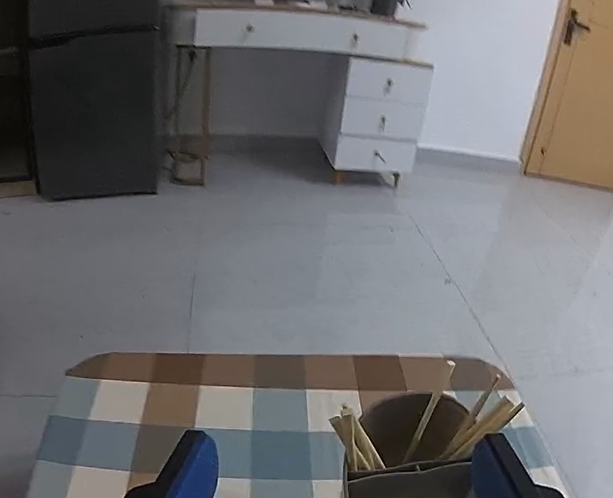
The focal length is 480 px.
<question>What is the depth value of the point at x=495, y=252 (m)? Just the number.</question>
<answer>1.67</answer>
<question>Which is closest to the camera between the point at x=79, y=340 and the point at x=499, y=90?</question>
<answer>point at x=79, y=340</answer>
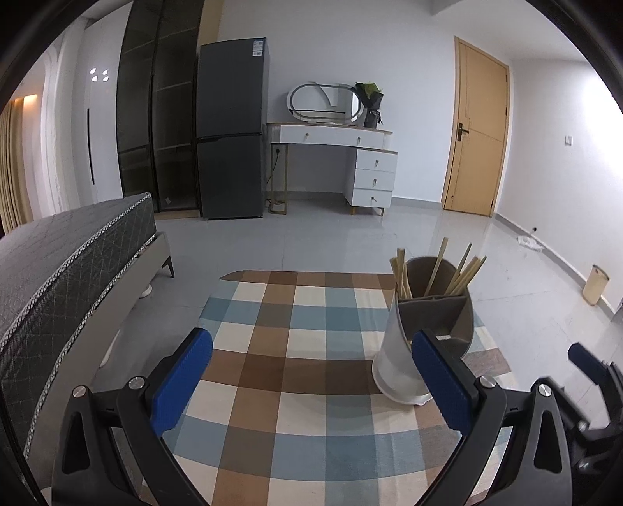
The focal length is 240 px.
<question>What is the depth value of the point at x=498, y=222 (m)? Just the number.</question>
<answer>2.32</answer>
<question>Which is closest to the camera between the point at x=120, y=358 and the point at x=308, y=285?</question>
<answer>point at x=308, y=285</answer>
